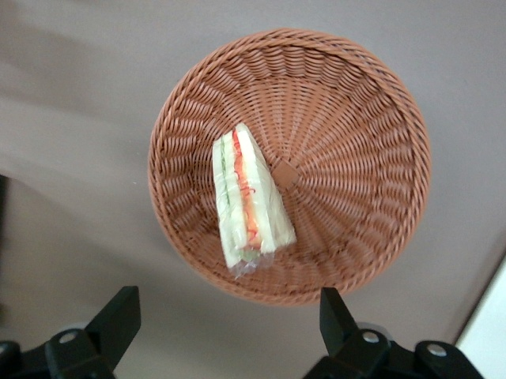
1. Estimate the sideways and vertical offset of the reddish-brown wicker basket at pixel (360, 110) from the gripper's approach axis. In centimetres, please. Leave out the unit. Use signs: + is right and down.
13, -11
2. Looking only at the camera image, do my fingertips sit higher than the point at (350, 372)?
yes
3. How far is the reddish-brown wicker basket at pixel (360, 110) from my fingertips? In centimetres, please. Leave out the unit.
26
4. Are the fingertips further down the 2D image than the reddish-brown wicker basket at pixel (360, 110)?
yes
